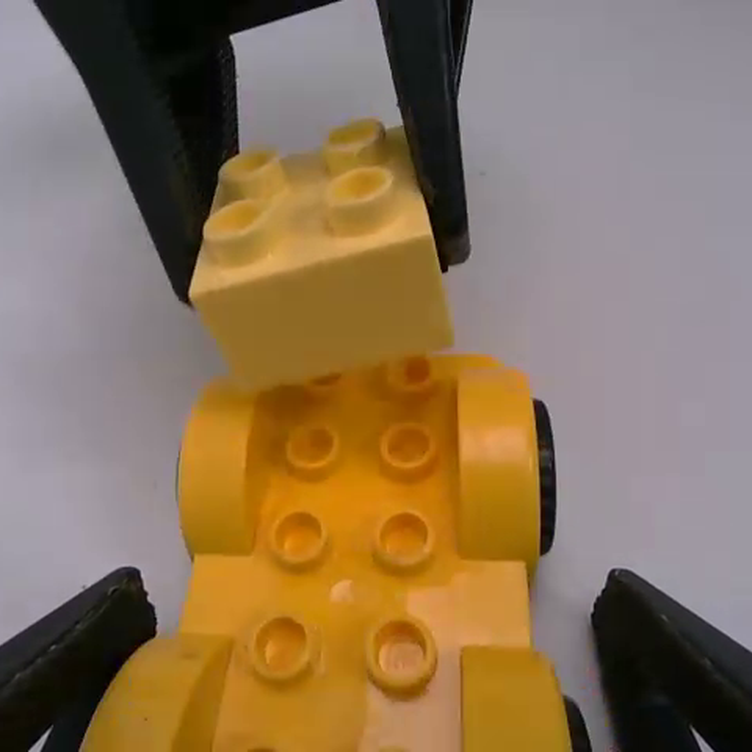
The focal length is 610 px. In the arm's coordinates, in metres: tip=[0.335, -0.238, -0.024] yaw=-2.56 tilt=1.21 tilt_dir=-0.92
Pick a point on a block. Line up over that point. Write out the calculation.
Block: pixel (321, 306)
Where the gripper would land: (370, 603)
Error right in the image ≈ 0.001 m
Error up in the image ≈ 0.023 m
Image right, in the arm's axes = (cos(yaw), sin(yaw)) = (cos(-2.56), sin(-2.56)) = (-0.836, -0.549)
Image up, in the arm's axes = (-sin(yaw), cos(yaw)) = (0.549, -0.836)
Move = error right * image right + error up * image up = 0.001 * (-0.836, -0.549) + 0.023 * (0.549, -0.836) = (0.012, -0.020) m
New position = tip + move = (0.335, -0.238) + (0.012, -0.020) = (0.347, -0.258) m
Length of the move = sqrt(0.012^2 + (-0.020)^2) = 0.023 m
Lined up to begin with (within 0.02 m)? 0.023 >= 0.02, so no
